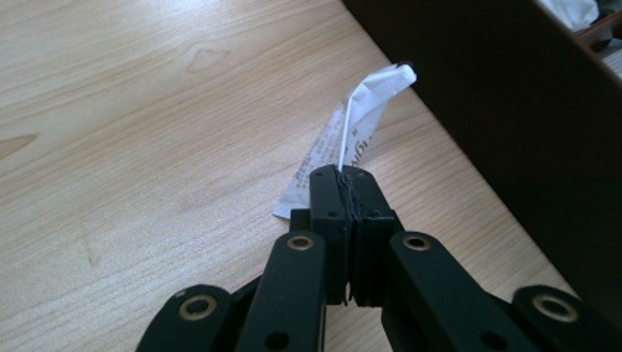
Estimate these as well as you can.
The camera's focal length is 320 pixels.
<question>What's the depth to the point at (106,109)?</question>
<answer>133 millimeters</answer>
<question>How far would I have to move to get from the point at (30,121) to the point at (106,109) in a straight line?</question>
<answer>28 millimeters</answer>
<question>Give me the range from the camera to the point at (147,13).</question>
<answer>154 millimeters</answer>
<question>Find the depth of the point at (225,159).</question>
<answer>132 millimeters</answer>
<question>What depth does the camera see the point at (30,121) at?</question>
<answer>127 millimeters</answer>
